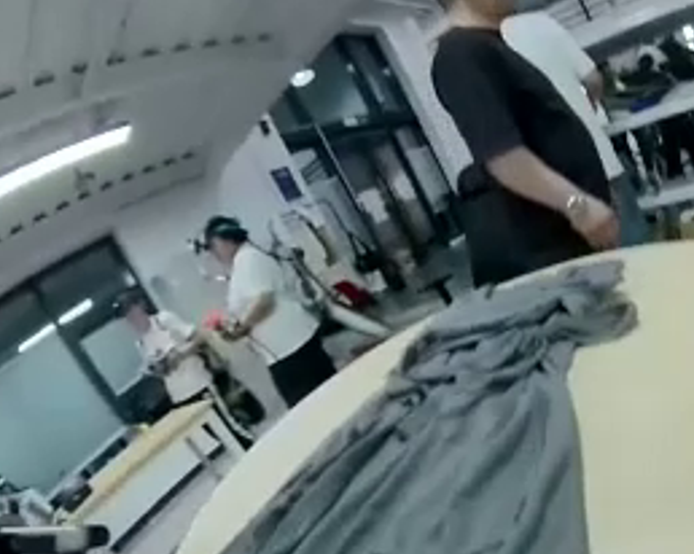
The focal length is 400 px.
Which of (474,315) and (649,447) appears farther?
(474,315)

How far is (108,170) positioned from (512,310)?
4181 mm

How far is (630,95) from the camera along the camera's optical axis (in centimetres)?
172.4

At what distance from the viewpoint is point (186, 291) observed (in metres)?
3.898

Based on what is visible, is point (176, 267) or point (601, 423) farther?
point (176, 267)

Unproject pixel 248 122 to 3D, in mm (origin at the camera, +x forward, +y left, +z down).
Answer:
(4102, 944, -1482)

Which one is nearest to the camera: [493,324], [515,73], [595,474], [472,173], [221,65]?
[595,474]

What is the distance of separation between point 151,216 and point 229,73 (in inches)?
67.85

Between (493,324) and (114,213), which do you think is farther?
(114,213)

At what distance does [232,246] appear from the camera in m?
2.381

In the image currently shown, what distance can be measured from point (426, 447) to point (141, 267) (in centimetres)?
437.3

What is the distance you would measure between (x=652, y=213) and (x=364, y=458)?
1.932m

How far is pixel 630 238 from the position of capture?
132.6 centimetres

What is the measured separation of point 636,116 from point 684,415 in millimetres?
1847

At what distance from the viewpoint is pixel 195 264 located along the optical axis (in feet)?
13.133

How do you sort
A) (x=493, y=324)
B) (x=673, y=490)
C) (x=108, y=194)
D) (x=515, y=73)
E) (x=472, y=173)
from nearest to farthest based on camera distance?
(x=673, y=490) → (x=493, y=324) → (x=515, y=73) → (x=472, y=173) → (x=108, y=194)

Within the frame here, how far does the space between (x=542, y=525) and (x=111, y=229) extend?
468.1 cm

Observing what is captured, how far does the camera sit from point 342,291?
503.5 centimetres

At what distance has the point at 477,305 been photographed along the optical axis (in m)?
0.761

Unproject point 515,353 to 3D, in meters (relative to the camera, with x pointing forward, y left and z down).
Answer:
(0.459, -0.202, 0.086)

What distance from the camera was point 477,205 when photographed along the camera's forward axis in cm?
208.9

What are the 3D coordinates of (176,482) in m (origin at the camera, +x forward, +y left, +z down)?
(3.599, 1.754, 1.859)

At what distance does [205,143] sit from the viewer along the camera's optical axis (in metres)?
4.530
